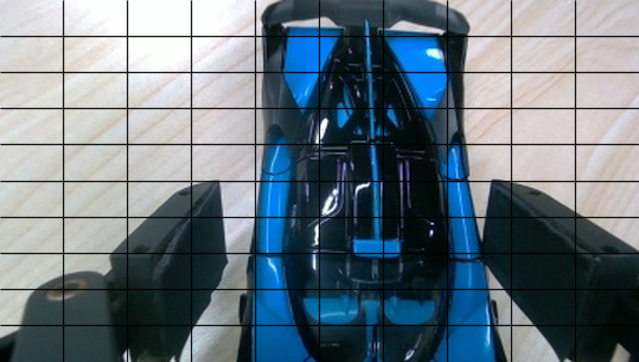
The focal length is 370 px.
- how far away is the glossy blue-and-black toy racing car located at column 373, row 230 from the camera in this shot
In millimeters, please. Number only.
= 82
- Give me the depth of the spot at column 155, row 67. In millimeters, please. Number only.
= 149
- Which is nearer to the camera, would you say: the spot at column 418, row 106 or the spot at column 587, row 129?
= spot at column 418, row 106
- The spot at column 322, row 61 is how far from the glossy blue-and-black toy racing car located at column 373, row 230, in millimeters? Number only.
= 47
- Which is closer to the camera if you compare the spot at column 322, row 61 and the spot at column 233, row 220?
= spot at column 322, row 61
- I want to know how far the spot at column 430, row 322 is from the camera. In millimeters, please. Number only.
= 91
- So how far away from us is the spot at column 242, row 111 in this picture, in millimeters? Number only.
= 143
